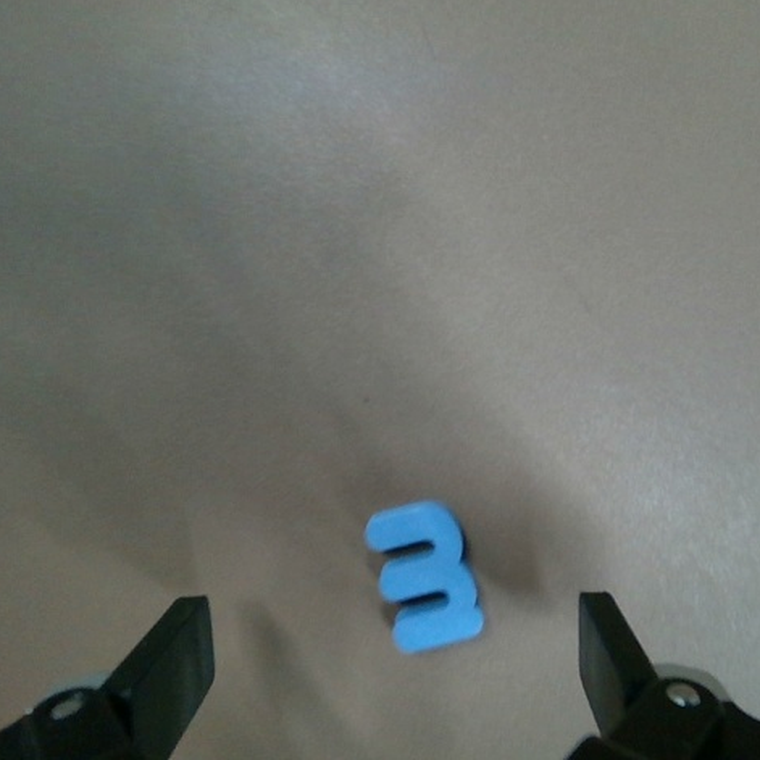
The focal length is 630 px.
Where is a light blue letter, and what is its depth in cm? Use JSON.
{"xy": [426, 578], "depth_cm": 16.3}
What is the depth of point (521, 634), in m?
0.17
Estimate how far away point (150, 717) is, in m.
0.12
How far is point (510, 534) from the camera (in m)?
0.17
